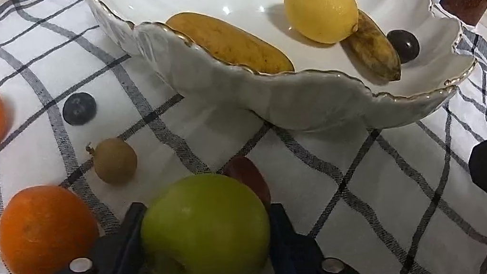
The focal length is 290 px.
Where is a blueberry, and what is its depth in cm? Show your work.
Position in the image: (80, 107)
Edge pixels: (79, 92), (79, 126)
Span in the image = 126 - 92 = 34 px
Real span: about 2.0 cm
Distance from the camera = focal length * real span / span in the image = 290 * 2.0 / 34 = 17.1 cm
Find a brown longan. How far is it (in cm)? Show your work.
Position in the image: (115, 160)
Edge pixels: (106, 139), (123, 184)
Span in the image = sqrt((123 - 106)^2 + (184 - 139)^2) = 48 px
Real span: about 2.4 cm
Distance from the camera = focal length * real span / span in the image = 290 * 2.4 / 48 = 14.5 cm
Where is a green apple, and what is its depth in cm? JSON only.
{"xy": [205, 236], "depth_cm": 8.7}
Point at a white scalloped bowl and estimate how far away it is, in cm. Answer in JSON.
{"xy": [305, 107], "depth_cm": 10.9}
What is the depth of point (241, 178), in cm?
13.3
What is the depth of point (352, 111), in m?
0.11
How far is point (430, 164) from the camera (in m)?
0.16
